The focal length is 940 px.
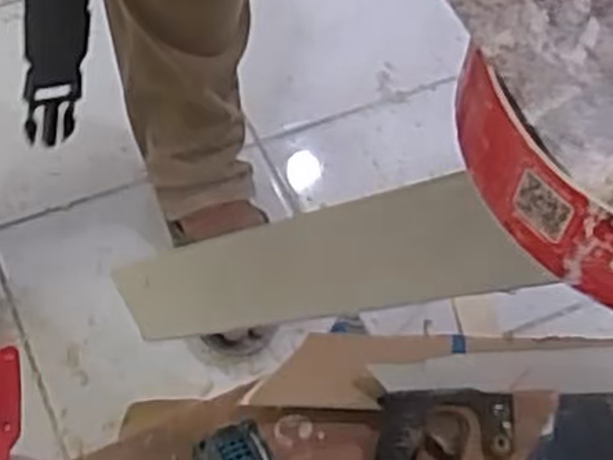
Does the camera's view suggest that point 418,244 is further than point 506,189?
Yes

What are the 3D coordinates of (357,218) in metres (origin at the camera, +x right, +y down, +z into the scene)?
(0.031, -0.007, 0.602)

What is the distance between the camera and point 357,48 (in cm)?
108.0

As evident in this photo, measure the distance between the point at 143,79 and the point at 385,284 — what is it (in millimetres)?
377

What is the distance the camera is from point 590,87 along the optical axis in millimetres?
334

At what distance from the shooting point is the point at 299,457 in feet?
2.588

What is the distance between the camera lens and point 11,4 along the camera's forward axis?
103.9cm

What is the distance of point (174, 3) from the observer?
723 millimetres

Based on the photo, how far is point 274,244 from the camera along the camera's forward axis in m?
0.643

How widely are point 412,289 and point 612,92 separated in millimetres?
244

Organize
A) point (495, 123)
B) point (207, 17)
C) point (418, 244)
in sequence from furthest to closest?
point (207, 17) > point (418, 244) > point (495, 123)

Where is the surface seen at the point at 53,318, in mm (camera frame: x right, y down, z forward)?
(-238, 83, 860)

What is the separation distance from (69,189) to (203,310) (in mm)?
326

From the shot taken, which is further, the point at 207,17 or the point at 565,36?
the point at 207,17

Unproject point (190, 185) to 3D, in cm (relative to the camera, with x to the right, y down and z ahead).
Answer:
(-10.8, -4.1, 86.7)

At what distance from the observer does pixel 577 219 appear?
300 mm

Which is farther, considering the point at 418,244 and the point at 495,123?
the point at 418,244

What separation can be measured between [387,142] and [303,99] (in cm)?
10.6

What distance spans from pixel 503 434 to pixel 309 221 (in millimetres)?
254

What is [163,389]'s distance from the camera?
0.840m

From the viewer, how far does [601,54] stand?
34.0 centimetres

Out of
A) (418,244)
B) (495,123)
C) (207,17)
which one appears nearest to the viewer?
(495,123)
